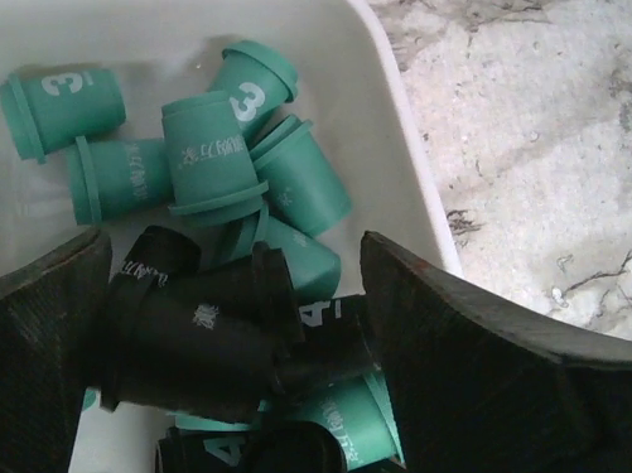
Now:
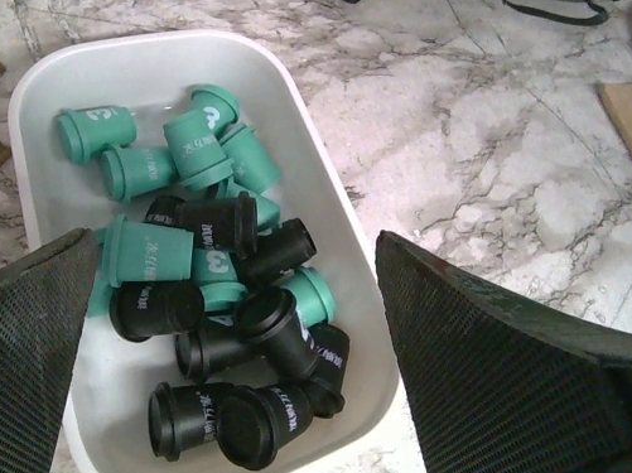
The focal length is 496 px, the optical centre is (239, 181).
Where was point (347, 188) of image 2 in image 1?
[453, 214]
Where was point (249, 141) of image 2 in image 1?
[303, 148]
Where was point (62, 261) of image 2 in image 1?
on the gripper
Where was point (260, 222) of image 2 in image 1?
[304, 287]
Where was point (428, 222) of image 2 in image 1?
[577, 278]
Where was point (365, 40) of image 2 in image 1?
out of view
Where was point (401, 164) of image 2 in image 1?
[546, 177]
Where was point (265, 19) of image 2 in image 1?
out of view
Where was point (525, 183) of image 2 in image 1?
out of view
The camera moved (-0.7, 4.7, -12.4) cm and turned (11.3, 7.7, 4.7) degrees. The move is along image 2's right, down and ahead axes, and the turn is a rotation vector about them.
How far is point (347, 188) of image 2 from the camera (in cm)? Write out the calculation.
Same point in image 1: (453, 214)
Lens distortion: small
With the camera's turn undone = (453, 214) rotated by (-11.3, -7.7, -4.7) degrees = (389, 296)
Parallax in y = 296 - 188 = 108 px
Pixels from centre = 296 - 181 = 115 px
Depth = (focal length * move down - pixels from centre * move ahead) / parallax = (496 * 4.7 - 115 * (-12.4)) / 108 = (2331.2 - (-1426)) / 108 = 3757.2 / 108 = 34.8 cm
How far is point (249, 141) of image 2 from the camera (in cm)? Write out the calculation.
Same point in image 1: (303, 148)
Lens distortion: small
With the camera's turn undone = (303, 148) rotated by (-11.3, -7.7, -4.7) degrees = (237, 244)
Parallax in y = 244 - 141 = 103 px
Pixels from centre = 244 - 181 = 63 px
Depth = (focal length * move down - pixels from centre * move ahead) / parallax = (496 * 4.7 - 63 * (-12.4)) / 103 = (2331.2 - (-781.2)) / 103 = 3112.4 / 103 = 30.2 cm
